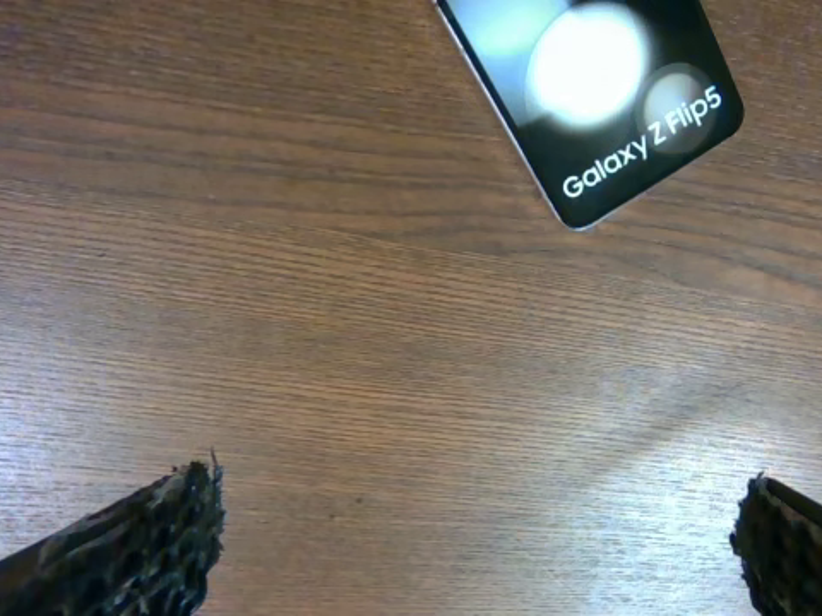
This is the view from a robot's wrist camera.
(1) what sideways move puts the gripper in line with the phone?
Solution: For the phone: 3.7cm to the right.
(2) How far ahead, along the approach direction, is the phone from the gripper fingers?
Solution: Around 11.8cm forward.
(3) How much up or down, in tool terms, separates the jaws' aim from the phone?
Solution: That's 6.1cm up, gripper frame.
